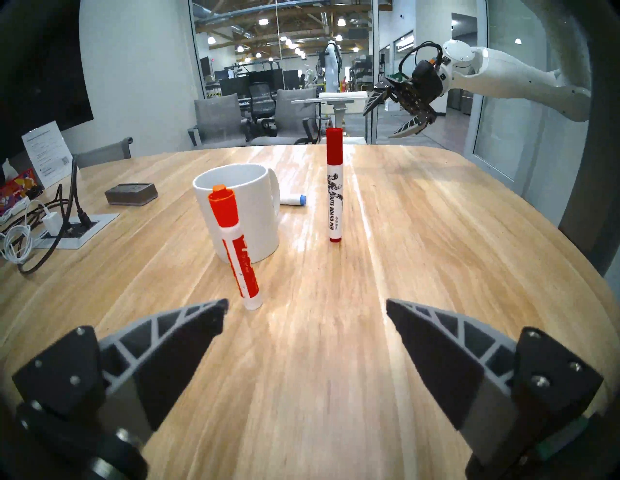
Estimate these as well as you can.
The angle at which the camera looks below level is 35 degrees.
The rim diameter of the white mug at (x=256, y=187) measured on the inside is 0.076 metres.
